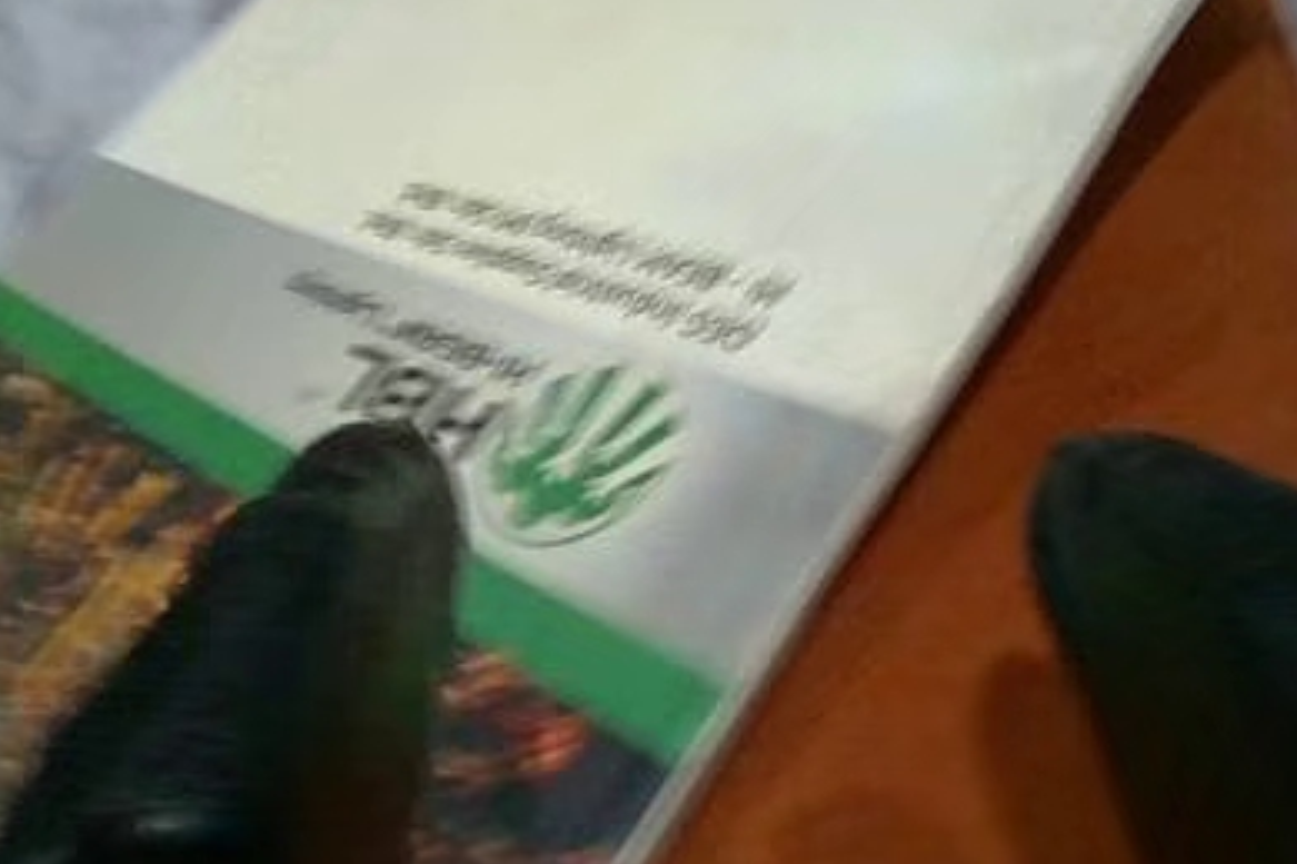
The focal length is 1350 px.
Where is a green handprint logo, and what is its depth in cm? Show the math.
Location: (585, 448)
Opposite edges: (506, 530), (655, 381)
Size in the image = √((655 − 506)² + (530 − 381)²) = 211 px
Actual size ≈ 2.5 cm
Distance = focal length × actual size ÷ size in the image = 1350 × 2.5 ÷ 211 = 16.0 cm
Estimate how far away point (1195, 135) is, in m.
0.19
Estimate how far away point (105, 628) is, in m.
0.19
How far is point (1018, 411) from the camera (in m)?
0.15
